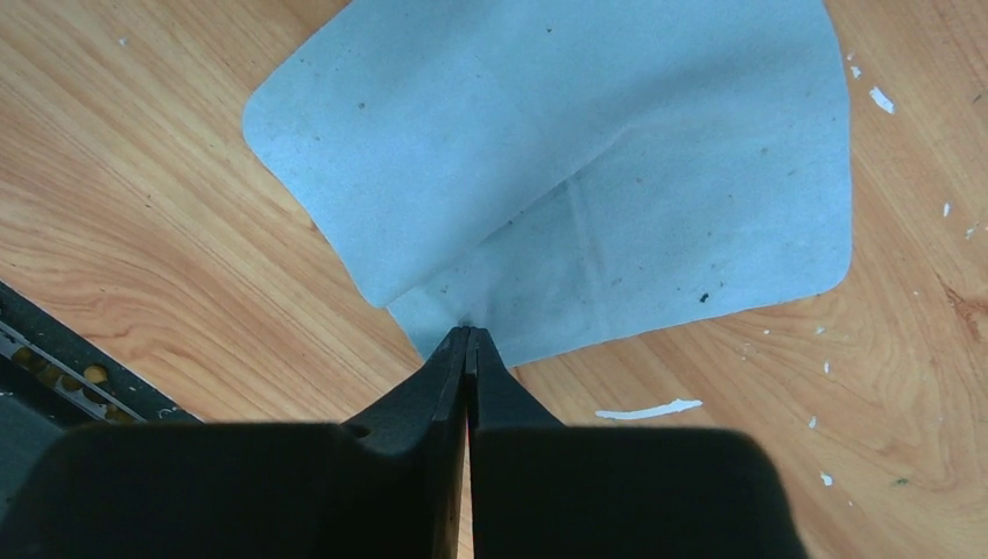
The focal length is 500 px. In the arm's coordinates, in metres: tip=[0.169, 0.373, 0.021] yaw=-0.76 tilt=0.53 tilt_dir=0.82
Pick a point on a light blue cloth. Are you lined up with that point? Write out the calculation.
Light blue cloth: at (560, 163)
Where the gripper would land: (469, 337)
Gap right in the picture ≈ 0.025 m
Gap up in the picture ≈ 0.052 m
Picture right, in the arm's axes = (cos(yaw), sin(yaw)) = (cos(-0.76), sin(-0.76)) = (0.725, -0.689)
Picture up, in the arm's axes = (-sin(yaw), cos(yaw)) = (0.689, 0.725)
Move = gap right * picture right + gap up * picture up = 0.025 * (0.725, -0.689) + 0.052 * (0.689, 0.725) = (0.054, 0.020) m
New position = tip + move = (0.169, 0.373) + (0.054, 0.020) = (0.223, 0.393) m
Length of the move = sqrt(0.054^2 + 0.020^2) = 0.058 m
Lined up (within 0.02 m)? 0.058 >= 0.02, so no
